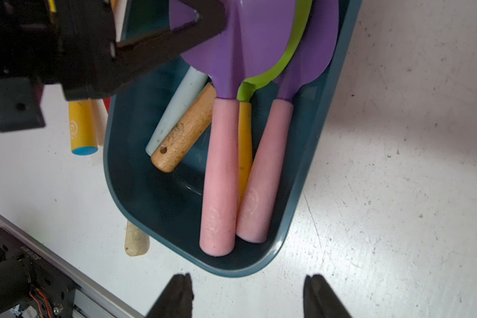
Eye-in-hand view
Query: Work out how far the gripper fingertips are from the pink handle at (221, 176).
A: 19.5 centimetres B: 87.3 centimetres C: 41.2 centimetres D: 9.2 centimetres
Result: D
